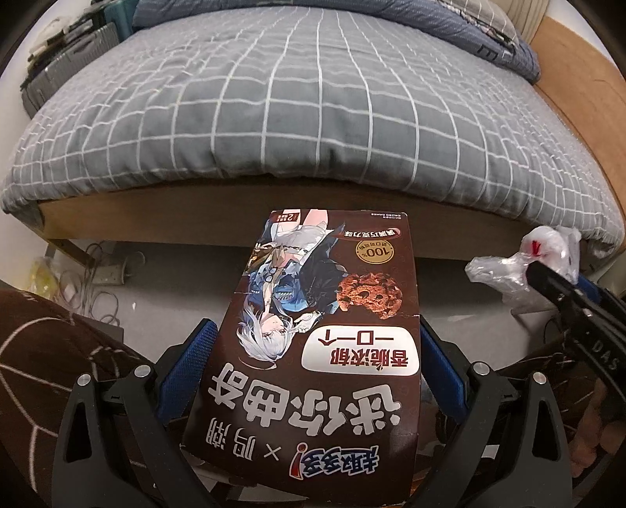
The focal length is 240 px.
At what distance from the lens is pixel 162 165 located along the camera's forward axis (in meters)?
0.204

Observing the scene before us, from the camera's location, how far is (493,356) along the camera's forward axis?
1.987 feet

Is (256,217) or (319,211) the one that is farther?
(256,217)

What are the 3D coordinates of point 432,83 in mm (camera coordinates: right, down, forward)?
(174, -248, 243)

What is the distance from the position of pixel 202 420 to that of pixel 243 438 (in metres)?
0.019

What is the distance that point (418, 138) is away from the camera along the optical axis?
198mm

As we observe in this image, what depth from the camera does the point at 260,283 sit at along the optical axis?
0.386 ft

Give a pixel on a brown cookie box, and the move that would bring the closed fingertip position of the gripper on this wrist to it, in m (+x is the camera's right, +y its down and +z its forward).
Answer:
[325, 332], offset (0.006, -0.004, -0.035)

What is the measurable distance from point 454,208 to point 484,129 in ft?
0.389

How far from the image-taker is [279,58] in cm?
23.2

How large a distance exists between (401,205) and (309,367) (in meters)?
0.255

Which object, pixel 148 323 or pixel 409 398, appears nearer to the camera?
pixel 409 398

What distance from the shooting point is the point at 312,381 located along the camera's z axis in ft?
0.268

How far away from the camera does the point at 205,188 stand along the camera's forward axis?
0.867ft

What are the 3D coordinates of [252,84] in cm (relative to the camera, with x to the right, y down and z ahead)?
(-5.8, -17.0, 18.8)

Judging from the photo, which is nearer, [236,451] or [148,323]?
[236,451]

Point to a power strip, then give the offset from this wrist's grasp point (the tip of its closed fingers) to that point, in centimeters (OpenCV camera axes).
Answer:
(110, 274), offset (-65.9, 2.2, 45.5)

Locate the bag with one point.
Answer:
(520, 266)

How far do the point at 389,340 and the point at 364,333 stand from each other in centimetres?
1.1

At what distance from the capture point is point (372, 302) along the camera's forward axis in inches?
3.99
